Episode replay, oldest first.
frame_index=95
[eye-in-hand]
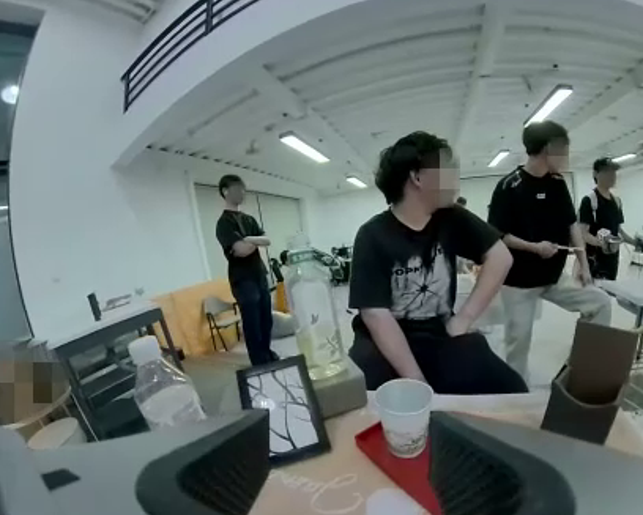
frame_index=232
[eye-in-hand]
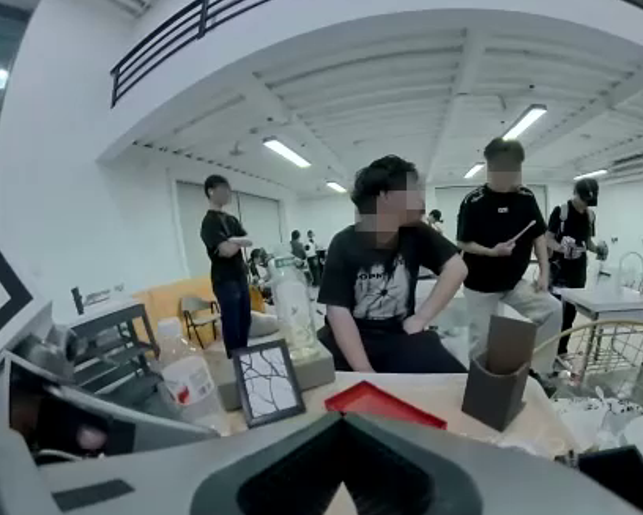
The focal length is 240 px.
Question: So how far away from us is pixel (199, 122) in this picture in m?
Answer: 2.443 metres

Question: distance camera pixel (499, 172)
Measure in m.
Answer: 1.096 metres

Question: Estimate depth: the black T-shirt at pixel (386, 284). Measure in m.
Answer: 0.829 metres

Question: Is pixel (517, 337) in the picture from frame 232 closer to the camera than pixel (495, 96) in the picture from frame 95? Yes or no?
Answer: yes

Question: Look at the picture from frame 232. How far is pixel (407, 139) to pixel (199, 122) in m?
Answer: 2.851 metres

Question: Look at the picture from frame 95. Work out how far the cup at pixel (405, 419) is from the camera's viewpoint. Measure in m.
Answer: 0.217 metres

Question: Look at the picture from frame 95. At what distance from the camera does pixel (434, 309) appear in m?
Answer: 0.692 metres

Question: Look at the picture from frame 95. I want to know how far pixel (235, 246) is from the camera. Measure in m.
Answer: 1.603 metres

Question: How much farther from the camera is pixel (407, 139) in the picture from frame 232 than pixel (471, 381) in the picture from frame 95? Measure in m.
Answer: 2.918 metres

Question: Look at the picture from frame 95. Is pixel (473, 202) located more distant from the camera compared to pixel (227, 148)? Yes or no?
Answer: yes

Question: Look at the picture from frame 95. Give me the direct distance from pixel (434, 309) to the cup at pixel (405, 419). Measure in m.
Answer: 0.545 metres

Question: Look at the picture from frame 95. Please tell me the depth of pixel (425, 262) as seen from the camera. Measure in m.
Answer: 0.687 metres

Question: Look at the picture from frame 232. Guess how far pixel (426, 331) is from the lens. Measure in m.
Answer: 0.788 metres

